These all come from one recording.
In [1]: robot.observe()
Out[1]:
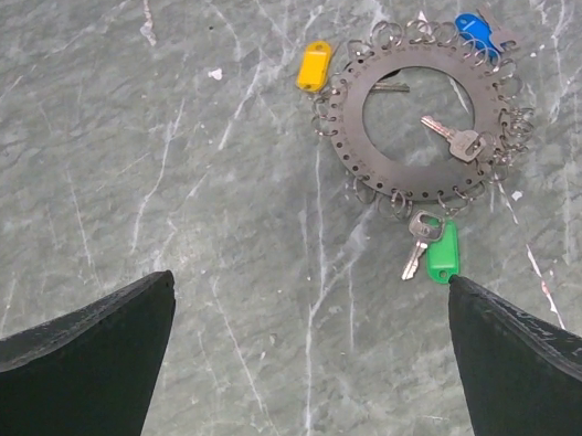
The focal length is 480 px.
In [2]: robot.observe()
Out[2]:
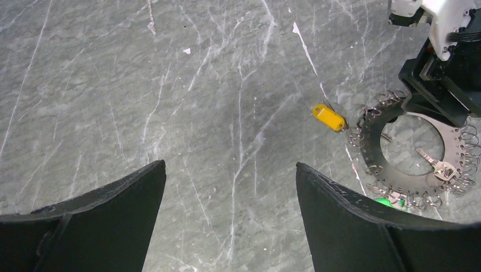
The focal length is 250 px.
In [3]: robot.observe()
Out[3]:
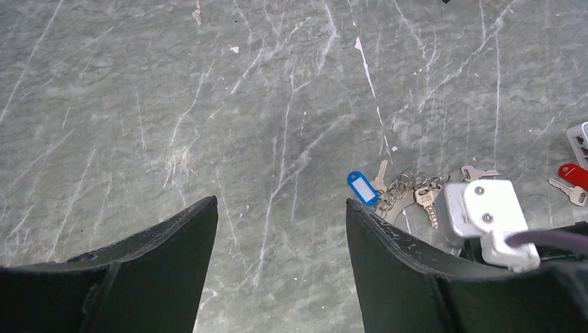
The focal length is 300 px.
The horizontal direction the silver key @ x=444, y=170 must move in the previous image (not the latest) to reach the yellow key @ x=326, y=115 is left.
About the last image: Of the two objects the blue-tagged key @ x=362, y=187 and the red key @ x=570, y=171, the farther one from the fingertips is the red key.
